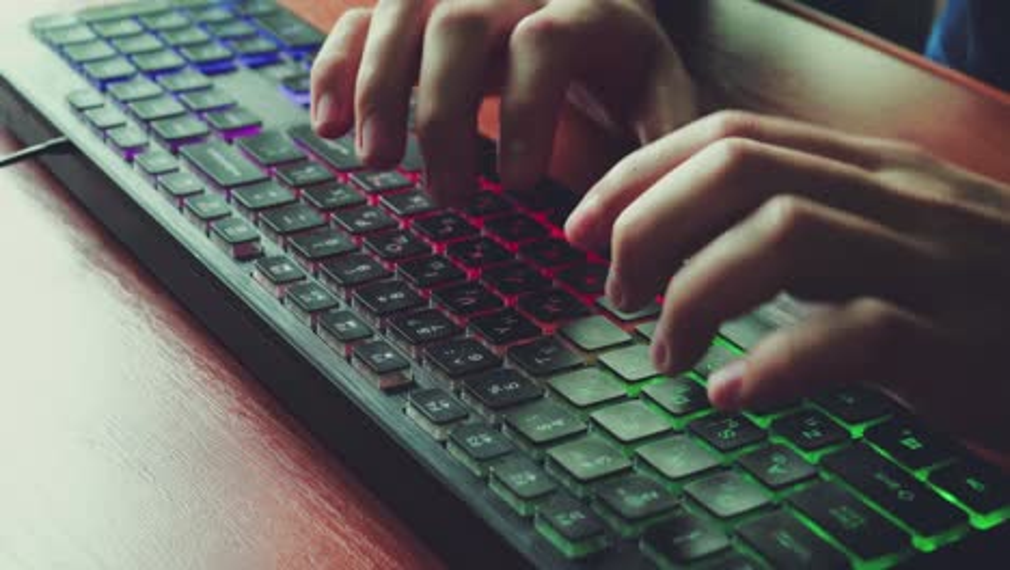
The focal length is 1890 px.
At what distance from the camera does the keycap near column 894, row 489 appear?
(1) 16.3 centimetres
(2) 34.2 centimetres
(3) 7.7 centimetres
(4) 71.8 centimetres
2

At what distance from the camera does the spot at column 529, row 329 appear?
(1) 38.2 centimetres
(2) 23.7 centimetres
1

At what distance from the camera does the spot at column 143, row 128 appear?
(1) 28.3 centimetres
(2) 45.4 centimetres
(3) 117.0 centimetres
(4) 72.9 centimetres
2

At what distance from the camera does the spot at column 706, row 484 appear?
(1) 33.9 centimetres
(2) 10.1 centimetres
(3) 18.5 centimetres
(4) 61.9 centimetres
1

